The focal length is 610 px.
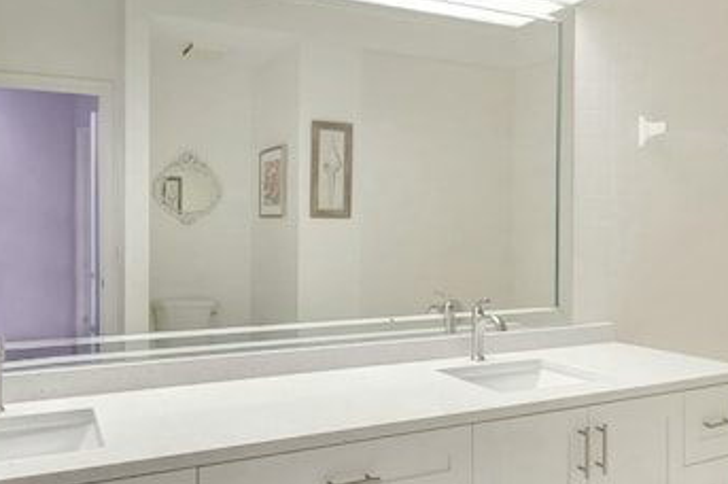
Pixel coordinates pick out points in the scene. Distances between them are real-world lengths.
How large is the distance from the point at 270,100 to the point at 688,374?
1510 mm

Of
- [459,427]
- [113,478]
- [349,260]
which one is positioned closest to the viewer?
[113,478]

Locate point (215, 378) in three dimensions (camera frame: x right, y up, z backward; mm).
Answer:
(-417, -380, -1666)

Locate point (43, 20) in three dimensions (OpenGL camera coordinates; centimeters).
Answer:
(-85, 59, -154)

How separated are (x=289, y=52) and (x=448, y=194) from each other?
76 cm

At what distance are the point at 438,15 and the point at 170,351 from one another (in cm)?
149

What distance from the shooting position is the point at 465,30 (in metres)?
2.30

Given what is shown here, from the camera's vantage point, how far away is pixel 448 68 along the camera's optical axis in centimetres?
227

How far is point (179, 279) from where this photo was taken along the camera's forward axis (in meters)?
1.75

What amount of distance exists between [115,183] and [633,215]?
1.97 meters

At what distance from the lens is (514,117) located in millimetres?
2416

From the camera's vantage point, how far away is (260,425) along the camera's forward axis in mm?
1314

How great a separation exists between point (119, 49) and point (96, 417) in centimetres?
99

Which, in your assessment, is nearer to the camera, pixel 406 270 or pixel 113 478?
pixel 113 478

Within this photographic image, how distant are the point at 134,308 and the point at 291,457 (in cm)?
69

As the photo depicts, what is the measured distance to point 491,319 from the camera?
6.89ft

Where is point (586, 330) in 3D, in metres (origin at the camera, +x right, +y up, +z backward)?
(0.84, -0.34, -2.41)

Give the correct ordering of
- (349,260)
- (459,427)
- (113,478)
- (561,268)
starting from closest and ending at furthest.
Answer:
1. (113,478)
2. (459,427)
3. (349,260)
4. (561,268)

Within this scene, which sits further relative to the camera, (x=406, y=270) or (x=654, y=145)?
(x=654, y=145)

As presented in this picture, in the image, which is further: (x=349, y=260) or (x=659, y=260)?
(x=659, y=260)

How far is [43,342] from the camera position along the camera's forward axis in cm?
153

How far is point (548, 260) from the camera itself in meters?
2.45

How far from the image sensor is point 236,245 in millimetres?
1832
